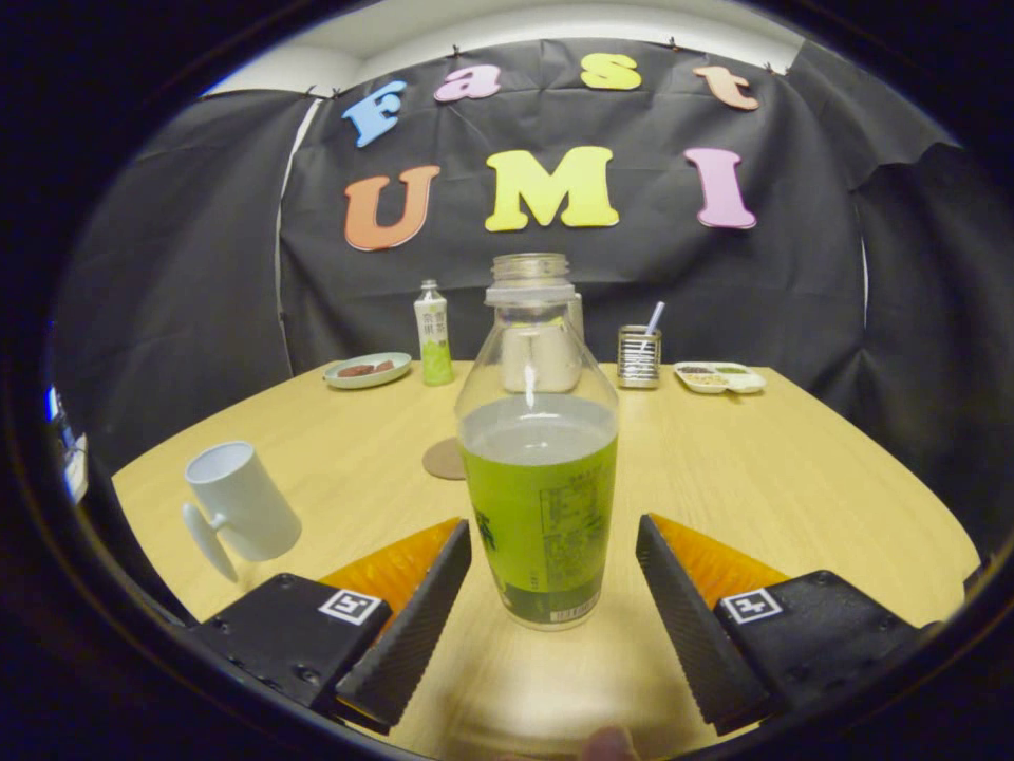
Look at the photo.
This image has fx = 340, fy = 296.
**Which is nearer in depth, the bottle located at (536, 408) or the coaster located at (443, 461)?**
the bottle

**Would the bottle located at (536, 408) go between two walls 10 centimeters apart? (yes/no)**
yes

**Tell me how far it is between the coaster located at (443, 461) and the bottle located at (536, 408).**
24.9 centimeters

